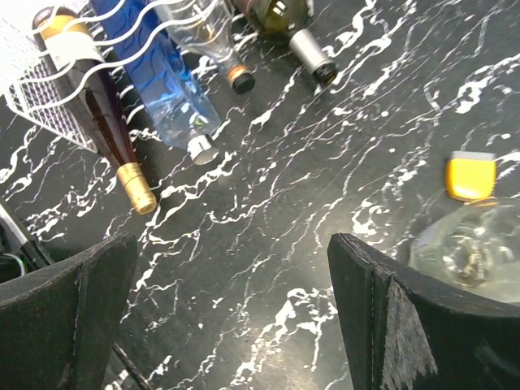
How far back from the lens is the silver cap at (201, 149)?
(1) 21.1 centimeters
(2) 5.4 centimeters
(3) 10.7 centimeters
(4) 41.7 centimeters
4
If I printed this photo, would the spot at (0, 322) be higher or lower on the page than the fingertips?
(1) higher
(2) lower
2
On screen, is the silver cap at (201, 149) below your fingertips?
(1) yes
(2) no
2
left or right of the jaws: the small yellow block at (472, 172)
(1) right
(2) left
1
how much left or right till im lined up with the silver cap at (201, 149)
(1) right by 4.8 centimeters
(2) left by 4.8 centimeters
2
